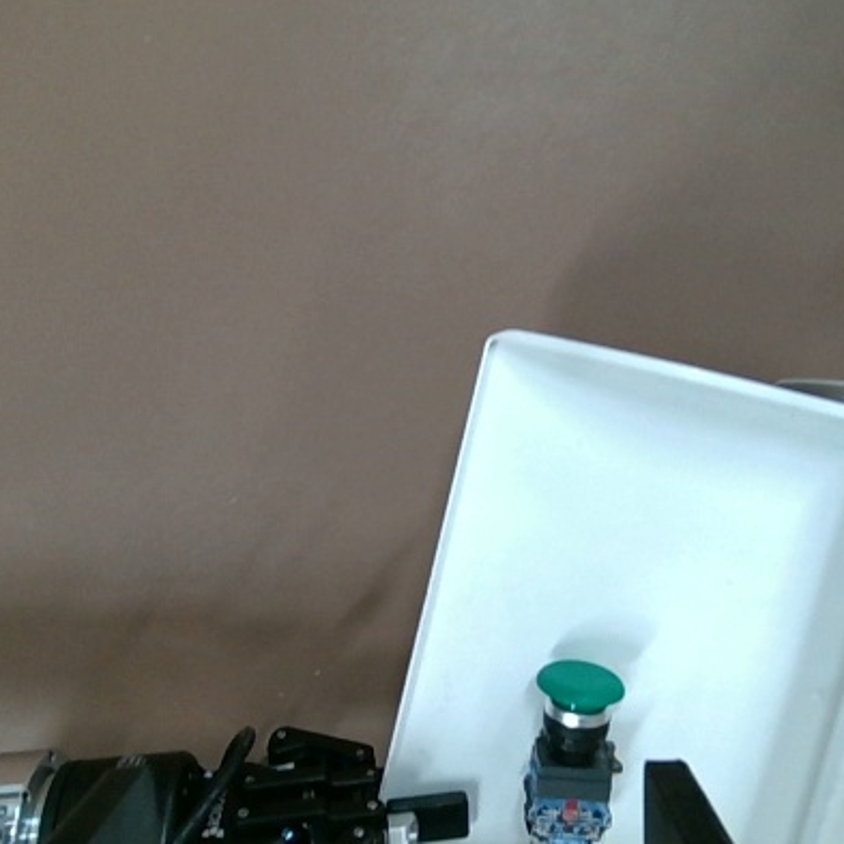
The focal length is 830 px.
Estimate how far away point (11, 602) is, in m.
0.475
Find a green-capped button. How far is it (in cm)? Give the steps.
Pixel: (574, 686)
Opposite edges: (537, 678), (621, 695)
Size in the image = sqrt((621 - 537)^2 + (695 - 678)^2) = 86 px
Real size ≈ 3.7 cm
Depth = focal length * real size / size in the image = 830 * 3.7 / 86 = 35.7 cm
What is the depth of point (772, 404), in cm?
31.4
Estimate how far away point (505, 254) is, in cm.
43.6
